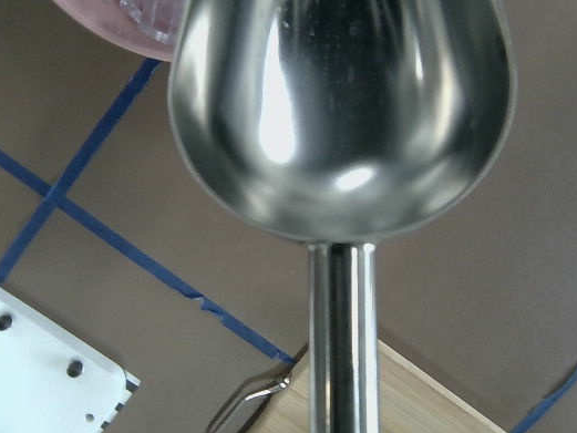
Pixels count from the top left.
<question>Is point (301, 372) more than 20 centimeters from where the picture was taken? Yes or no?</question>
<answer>Yes.</answer>
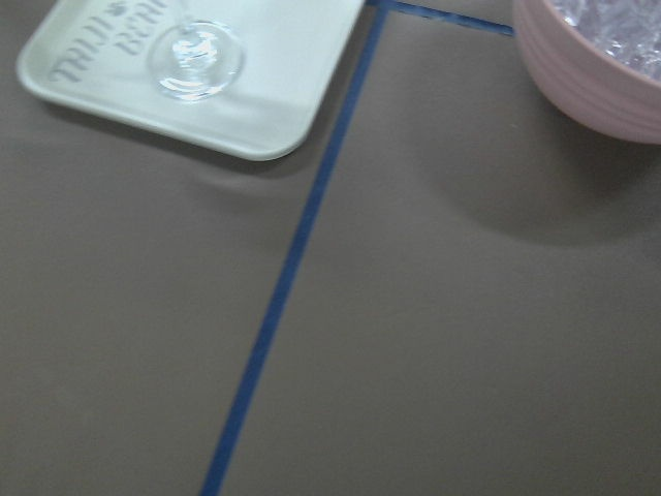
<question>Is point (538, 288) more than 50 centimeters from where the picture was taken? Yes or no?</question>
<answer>No.</answer>
